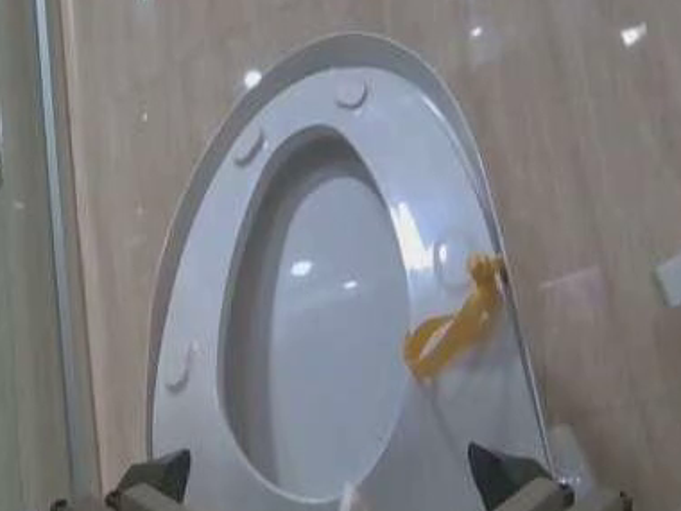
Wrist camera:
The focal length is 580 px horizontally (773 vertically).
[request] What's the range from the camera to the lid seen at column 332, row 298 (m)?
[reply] 0.606 meters
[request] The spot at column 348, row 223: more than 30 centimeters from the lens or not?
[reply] yes
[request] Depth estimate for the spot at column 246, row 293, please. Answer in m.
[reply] 0.617 meters
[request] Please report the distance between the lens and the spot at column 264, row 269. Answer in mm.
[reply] 631 millimeters
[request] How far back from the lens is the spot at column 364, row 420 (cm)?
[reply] 53.8 centimeters
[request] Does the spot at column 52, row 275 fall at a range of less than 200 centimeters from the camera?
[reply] yes
